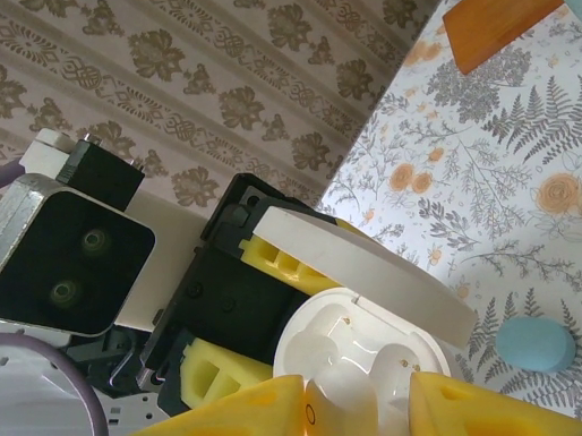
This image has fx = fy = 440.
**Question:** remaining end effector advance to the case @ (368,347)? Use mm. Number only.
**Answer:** 18

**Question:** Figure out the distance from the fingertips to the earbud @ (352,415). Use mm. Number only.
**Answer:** 11

